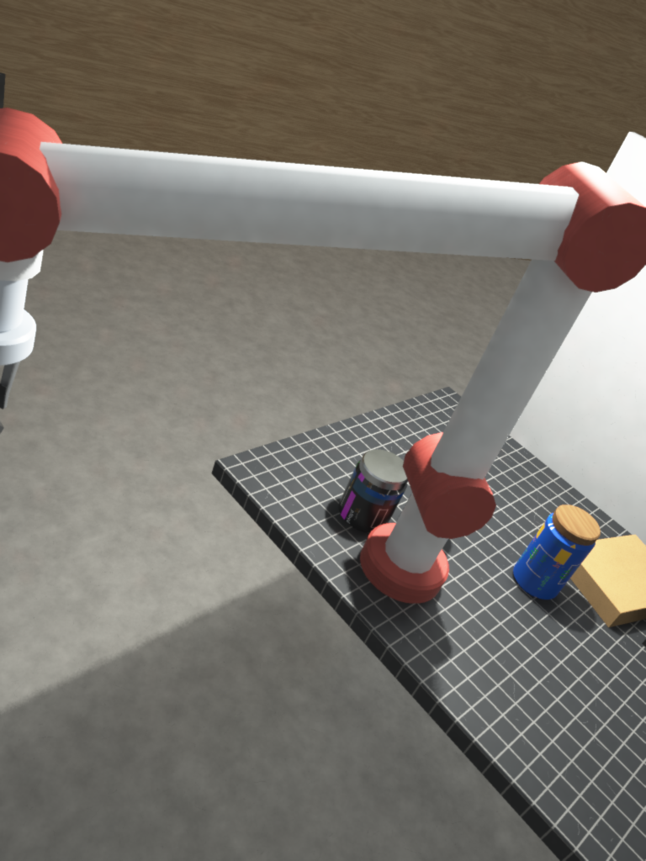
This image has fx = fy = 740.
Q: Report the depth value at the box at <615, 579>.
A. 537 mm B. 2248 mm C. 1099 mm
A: C
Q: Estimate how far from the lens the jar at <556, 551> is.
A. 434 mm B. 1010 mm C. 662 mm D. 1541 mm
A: B
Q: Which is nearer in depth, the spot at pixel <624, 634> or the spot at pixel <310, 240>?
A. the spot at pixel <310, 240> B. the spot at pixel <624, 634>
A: A
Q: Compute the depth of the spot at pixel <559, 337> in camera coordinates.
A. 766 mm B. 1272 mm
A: A
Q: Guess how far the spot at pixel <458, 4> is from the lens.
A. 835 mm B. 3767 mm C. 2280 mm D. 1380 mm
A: B
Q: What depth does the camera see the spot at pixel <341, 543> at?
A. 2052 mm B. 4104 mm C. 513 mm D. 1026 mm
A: D
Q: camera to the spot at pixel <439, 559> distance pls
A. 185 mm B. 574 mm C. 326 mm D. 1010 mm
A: D
